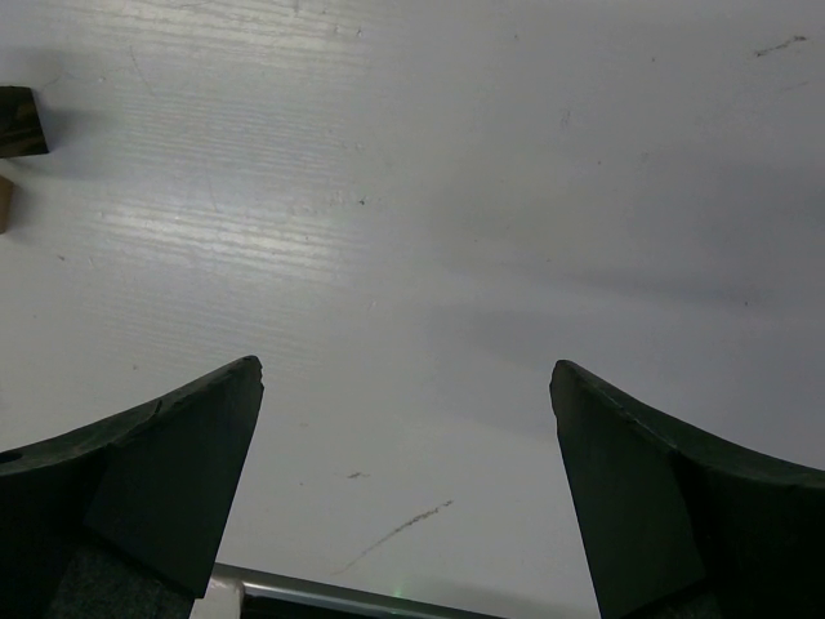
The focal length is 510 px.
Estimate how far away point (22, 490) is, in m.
0.062
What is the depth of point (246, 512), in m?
0.311
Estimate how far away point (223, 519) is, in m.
0.123
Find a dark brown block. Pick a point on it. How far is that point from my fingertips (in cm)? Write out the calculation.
Where the fingertips would meet: pixel (404, 370), depth ≈ 14.9 cm
Dark brown block: pixel (21, 132), depth ≈ 22.6 cm
Ahead = object depth − fingertip depth = 22.6 − 14.9 = 7.7 cm
Right of the fingertips ≈ -17.6 cm
Down from the fingertips ≈ -9.7 cm
Total distance = √(ahead² + right² + down²) = √(7.7² + (-17.6)² + (-9.7)²) = 21.5 cm
